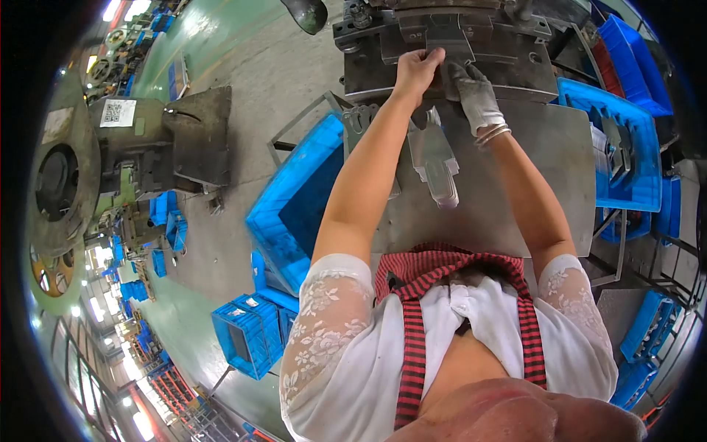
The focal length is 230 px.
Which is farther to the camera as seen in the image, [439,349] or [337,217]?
[337,217]

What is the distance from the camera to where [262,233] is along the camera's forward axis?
687mm

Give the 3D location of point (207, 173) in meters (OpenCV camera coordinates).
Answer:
(-1.267, -0.432, 1.384)

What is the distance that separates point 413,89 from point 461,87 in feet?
0.230

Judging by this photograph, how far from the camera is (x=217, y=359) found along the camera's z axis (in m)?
2.375

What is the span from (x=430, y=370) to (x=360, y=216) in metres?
0.195

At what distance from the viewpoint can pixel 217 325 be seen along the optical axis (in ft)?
3.323

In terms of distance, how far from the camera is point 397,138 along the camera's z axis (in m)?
0.290

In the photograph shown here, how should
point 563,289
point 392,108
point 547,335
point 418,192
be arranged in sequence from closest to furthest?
point 547,335
point 563,289
point 392,108
point 418,192

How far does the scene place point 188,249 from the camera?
78.83 inches

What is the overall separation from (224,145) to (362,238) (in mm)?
1802

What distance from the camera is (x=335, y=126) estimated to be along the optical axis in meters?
0.566

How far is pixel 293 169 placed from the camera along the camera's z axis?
2.004 ft

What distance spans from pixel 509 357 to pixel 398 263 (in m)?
0.326

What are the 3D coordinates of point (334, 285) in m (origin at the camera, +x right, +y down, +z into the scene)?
(-0.036, 0.057, 0.224)

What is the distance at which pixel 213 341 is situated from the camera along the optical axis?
2257mm

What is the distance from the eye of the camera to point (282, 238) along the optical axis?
0.755 metres

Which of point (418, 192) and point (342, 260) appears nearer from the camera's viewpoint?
point (342, 260)

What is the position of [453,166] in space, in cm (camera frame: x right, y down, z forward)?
(15.7, -11.8, 39.4)

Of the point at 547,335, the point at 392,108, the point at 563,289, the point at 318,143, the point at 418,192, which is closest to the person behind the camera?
the point at 547,335

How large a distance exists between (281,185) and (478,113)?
22.11 inches

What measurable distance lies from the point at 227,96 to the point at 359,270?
6.801ft
